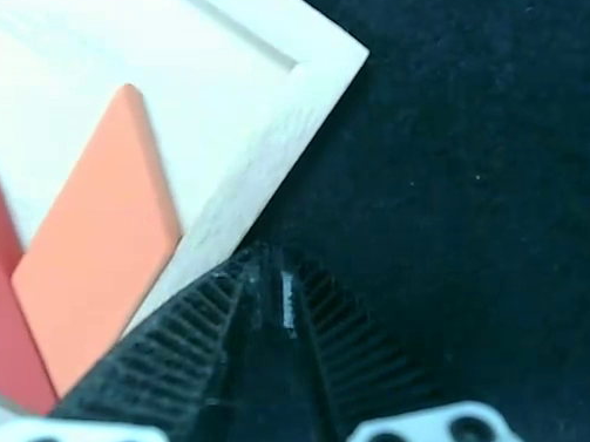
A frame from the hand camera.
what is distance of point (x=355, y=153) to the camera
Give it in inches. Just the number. 4.4
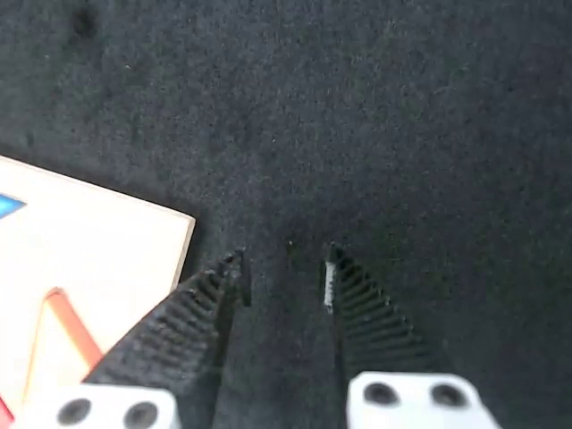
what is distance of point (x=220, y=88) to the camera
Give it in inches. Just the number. 5.3
